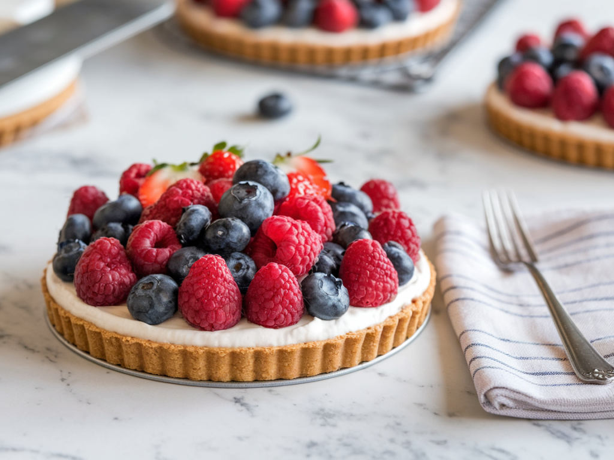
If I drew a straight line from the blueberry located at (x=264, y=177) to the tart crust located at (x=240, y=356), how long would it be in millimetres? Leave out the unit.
68
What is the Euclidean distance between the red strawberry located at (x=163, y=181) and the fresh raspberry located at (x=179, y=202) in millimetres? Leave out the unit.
25
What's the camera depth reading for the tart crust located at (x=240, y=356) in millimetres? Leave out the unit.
360
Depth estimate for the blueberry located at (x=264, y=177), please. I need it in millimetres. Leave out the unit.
387
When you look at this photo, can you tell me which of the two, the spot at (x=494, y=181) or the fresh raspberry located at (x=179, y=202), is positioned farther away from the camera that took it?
spot at (x=494, y=181)
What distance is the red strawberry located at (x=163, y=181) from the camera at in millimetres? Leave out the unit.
407
